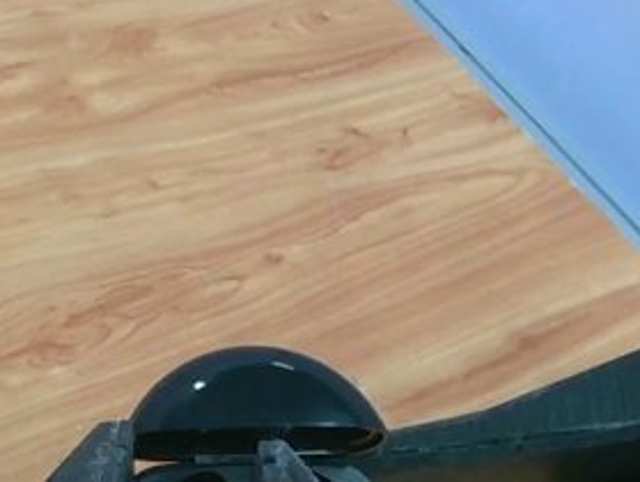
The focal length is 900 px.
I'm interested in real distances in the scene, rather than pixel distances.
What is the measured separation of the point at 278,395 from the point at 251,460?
0.039ft

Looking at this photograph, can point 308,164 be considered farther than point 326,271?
Yes

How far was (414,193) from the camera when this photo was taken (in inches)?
23.96

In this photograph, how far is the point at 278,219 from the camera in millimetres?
546

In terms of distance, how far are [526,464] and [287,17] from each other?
0.559 m

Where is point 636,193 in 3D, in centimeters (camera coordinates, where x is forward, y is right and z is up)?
(75.6, 24.7, 3.5)

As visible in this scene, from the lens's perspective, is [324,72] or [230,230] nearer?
[230,230]

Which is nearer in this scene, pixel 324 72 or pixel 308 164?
pixel 308 164

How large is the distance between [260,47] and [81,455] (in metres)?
0.553

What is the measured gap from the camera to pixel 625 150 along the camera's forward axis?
0.754 metres

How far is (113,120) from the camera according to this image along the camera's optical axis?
551 mm

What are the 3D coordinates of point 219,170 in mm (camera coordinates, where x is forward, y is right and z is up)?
(555, -63, 42)

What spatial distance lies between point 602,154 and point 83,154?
440 millimetres

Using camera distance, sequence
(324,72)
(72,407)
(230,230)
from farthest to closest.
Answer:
(324,72) > (230,230) > (72,407)

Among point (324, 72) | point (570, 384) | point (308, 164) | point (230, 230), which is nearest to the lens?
point (570, 384)

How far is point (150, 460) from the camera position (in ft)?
0.486

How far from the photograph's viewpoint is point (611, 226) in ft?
2.172

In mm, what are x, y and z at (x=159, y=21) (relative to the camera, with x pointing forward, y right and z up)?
(631, -112, 151)

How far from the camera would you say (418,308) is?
539mm

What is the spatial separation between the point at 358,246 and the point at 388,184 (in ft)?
0.217

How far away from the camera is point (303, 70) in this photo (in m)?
0.653

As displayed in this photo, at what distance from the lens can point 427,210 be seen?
603 millimetres

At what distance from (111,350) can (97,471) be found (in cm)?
33.3
